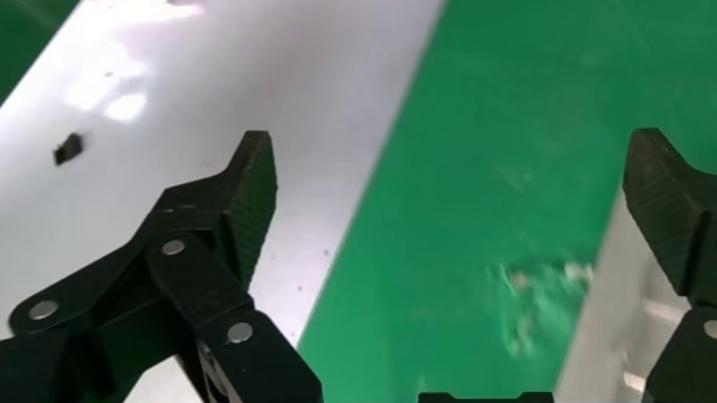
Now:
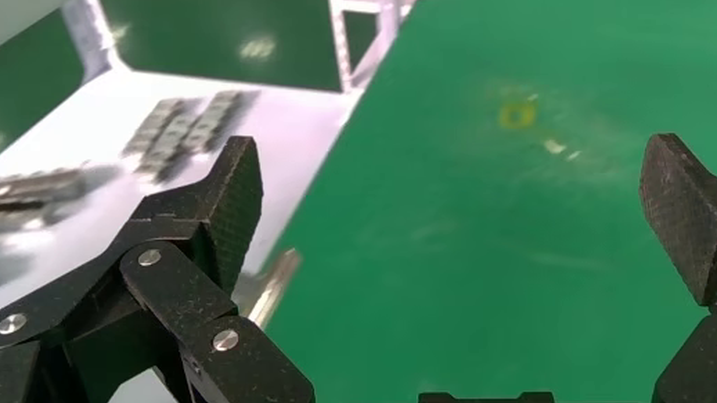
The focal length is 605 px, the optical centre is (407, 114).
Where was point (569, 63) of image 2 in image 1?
out of view
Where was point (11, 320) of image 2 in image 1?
on the gripper
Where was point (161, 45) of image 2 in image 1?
out of view
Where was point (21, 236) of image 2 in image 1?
out of view
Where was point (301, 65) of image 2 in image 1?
out of view
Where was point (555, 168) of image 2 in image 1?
out of view
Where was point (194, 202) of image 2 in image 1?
on the gripper
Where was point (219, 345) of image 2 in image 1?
on the gripper
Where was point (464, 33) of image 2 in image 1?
out of view
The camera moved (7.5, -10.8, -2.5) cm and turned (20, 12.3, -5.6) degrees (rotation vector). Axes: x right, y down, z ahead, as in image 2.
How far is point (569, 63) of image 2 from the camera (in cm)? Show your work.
Match in image 1: out of view, so can't triangulate
Estimated depth: about 63.8 cm
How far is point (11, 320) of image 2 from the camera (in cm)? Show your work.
Match in image 1: it moves with the camera, so can't triangulate
Estimated depth: about 9.4 cm
